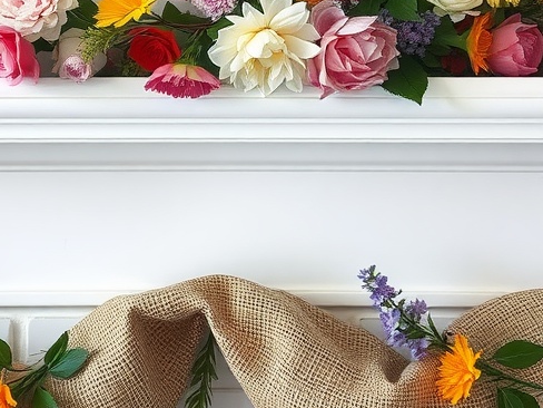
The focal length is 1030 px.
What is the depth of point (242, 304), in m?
0.85
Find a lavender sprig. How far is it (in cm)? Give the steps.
Location: (402, 316)
Endpoints: (361, 271), (440, 349)
Size in the image = sqrt((440 - 361)**2 + (349 - 271)**2) = 111 px
Actual size ~ 9.1 cm
Distance = focal length * actual size / size in the image = 1030 * 9.1 / 111 = 84.4 cm
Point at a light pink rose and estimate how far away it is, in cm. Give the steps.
Location: (349, 50)
Endpoints: (312, 23), (397, 68)
Size in the image = sqrt((397 - 312)**2 + (68 - 23)**2) = 96 px
Actual size ~ 7.7 cm
Distance = focal length * actual size / size in the image = 1030 * 7.7 / 96 = 82.6 cm
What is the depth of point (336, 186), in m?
0.91
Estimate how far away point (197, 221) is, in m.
0.91
